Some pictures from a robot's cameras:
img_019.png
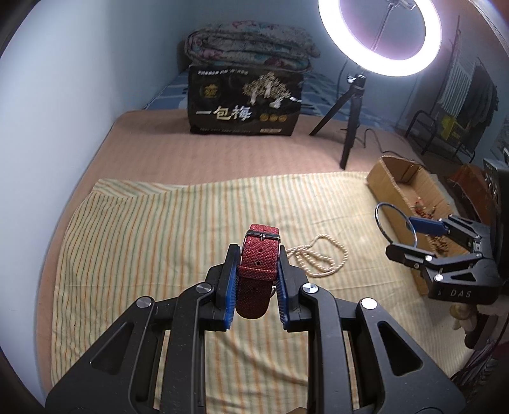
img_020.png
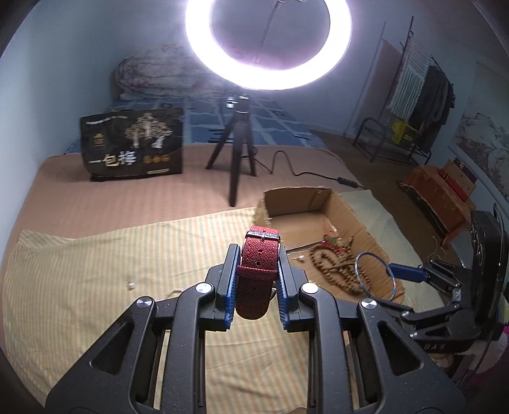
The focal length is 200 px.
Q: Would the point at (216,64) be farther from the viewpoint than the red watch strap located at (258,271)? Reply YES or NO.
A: YES
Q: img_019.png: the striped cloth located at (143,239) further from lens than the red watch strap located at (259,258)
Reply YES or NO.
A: YES
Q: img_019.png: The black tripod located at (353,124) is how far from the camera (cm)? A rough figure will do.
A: about 35cm
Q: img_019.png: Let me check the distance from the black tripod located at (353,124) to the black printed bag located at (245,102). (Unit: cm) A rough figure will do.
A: about 23cm
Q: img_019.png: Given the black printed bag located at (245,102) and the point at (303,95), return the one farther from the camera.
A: the point at (303,95)
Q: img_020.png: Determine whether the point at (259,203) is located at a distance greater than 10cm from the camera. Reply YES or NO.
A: YES
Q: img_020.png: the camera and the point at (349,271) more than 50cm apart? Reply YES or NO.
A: NO
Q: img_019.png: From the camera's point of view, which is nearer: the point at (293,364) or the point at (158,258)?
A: the point at (293,364)
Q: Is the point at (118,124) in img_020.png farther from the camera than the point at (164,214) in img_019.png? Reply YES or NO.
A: YES
